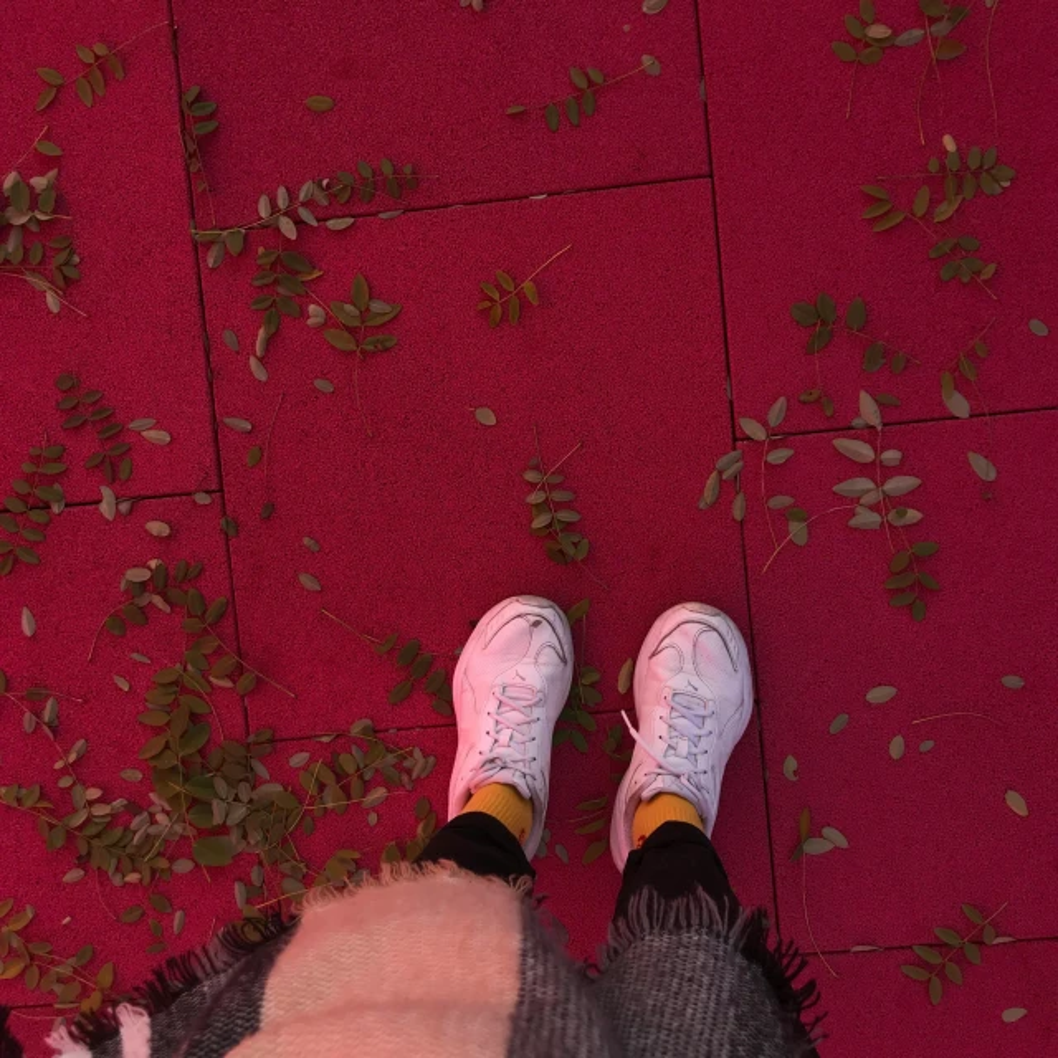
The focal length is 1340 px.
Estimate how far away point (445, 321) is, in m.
1.286
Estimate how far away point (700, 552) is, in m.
1.282
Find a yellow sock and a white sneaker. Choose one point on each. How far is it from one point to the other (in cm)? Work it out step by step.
Yellow sock: at (505, 807), depth ≈ 121.2 cm
White sneaker: at (511, 701), depth ≈ 125.1 cm
Offset across the image ≈ 9.1 cm
Depth offset = 125.1 − 121.2 = 3.9 cm
Distance = √(offset across the image² + depth offset²) = √(9.1² + 3.9²) = 9.9 cm
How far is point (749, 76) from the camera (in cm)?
126.4
